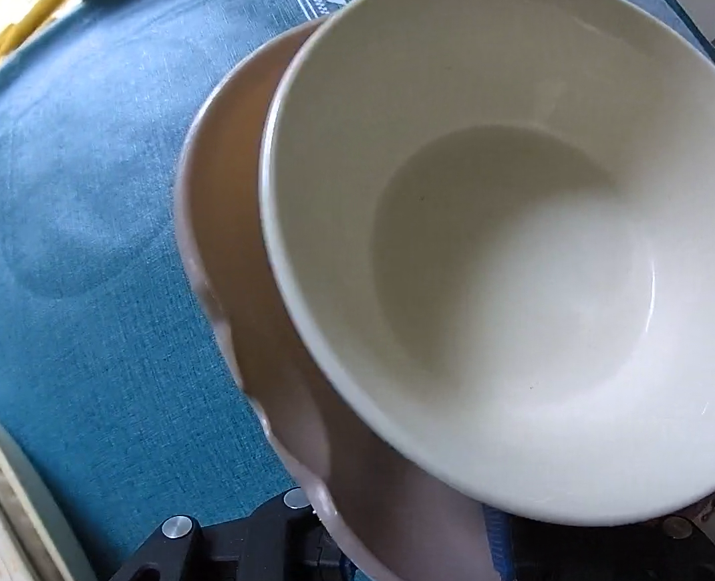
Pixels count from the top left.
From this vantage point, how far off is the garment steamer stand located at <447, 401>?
can't see any garment steamer stand
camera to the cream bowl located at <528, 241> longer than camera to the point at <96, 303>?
no
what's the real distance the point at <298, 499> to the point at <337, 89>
8.5 centimetres
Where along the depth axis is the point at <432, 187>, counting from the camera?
10.7 centimetres
